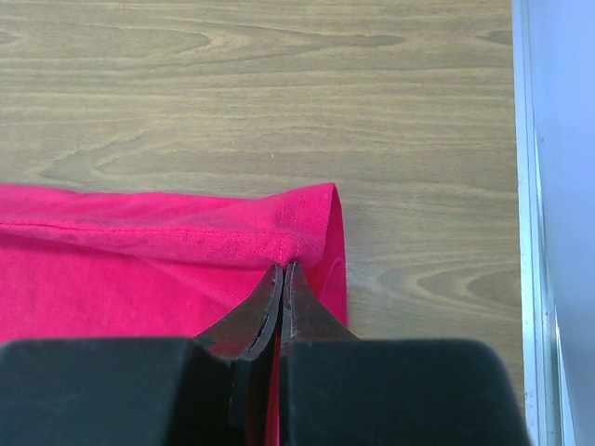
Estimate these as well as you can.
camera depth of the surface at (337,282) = 20.7 centimeters
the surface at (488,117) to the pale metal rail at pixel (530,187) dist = 5.1 centimeters
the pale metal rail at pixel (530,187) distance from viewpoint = 21.7 centimeters
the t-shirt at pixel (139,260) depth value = 22.5 centimeters
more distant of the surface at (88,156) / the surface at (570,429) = the surface at (88,156)
